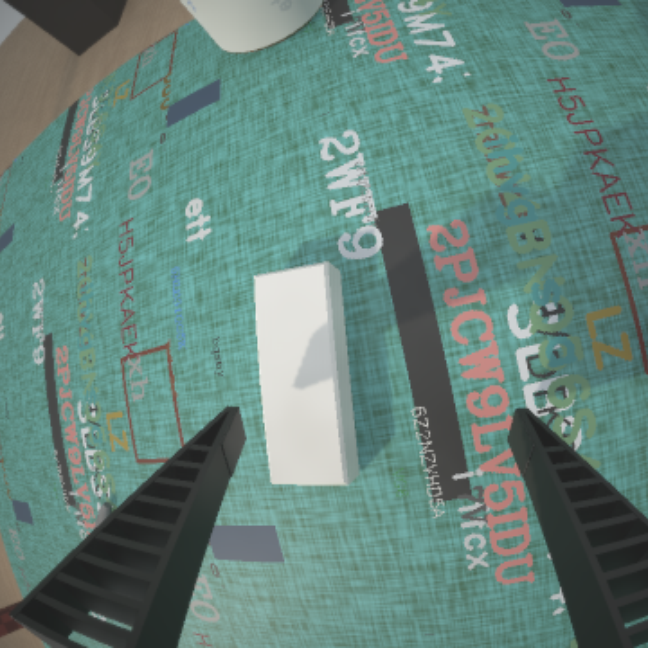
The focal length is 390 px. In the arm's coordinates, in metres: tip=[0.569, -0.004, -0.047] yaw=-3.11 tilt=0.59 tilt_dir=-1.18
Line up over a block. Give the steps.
Block: pixel (305, 377)
Where the gripper would land: (392, 417)
Error right in the picture ≈ -0.029 m
Error up in the picture ≈ 0.015 m
Picture right, in the arm's axes = (cos(yaw), sin(yaw)) = (cos(-3.11), sin(-3.11)) = (-1.000, -0.032)
Picture up, in the arm's axes = (-sin(yaw), cos(yaw)) = (0.032, -1.000)
Move = error right · picture right + error up · picture up = -0.029 · (-1.000, -0.032) + 0.015 · (0.032, -1.000) = (0.029, -0.014) m
Goal = tip + move = (0.569, -0.004) + (0.029, -0.014) = (0.598, -0.018) m
Length of the move = √(0.029² + (-0.014)²) = 0.032 m
Already lined up (within 0.02 m)? 0.032 ≥ 0.02, so no
